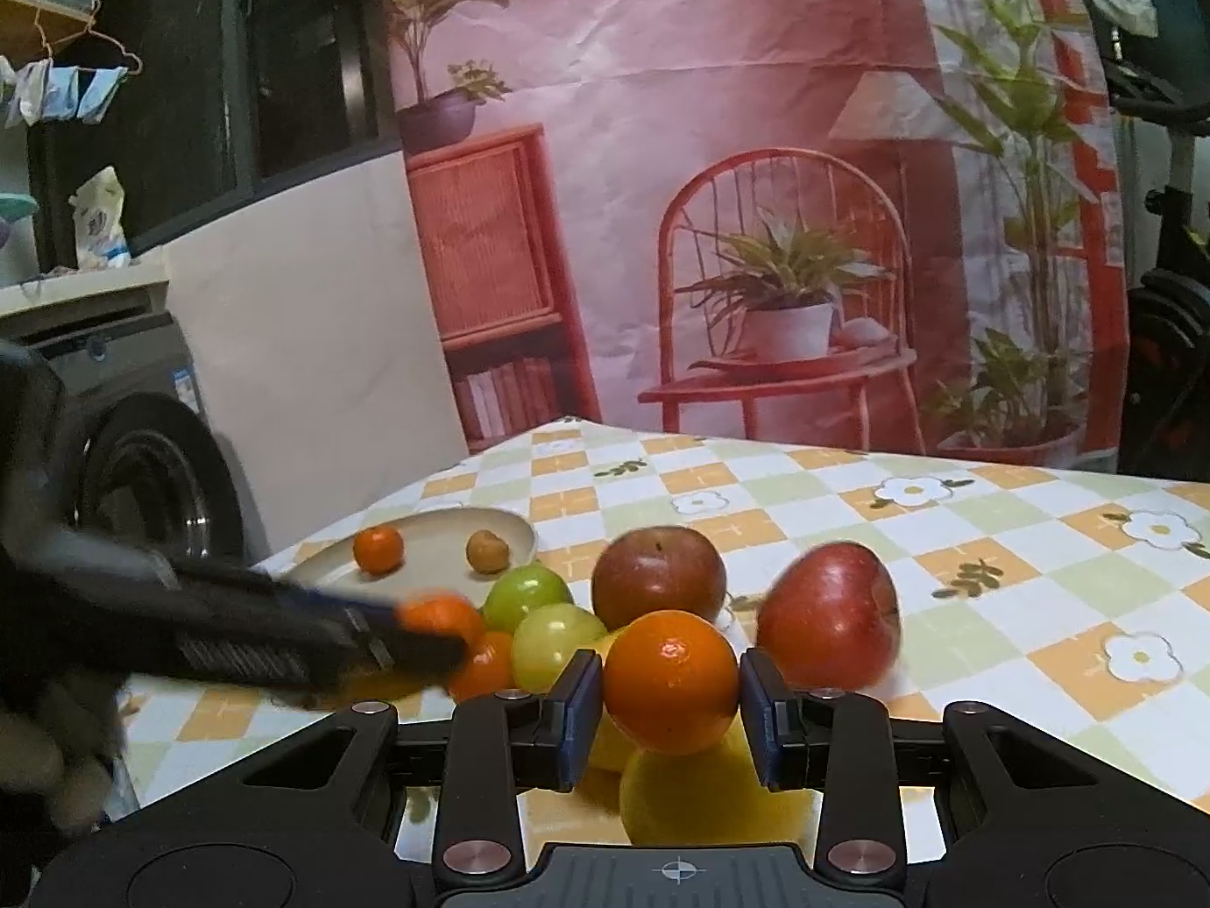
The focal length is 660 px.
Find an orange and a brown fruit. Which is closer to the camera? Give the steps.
Orange: at (668, 672), depth ≈ 13.1 cm
Brown fruit: at (649, 570), depth ≈ 29.2 cm
Comparison: 13.1 < 29.2
Closer: orange
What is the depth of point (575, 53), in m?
0.778
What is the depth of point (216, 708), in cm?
30.9
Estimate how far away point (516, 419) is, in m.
0.972
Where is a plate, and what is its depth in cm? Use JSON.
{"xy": [435, 537], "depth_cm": 46.4}
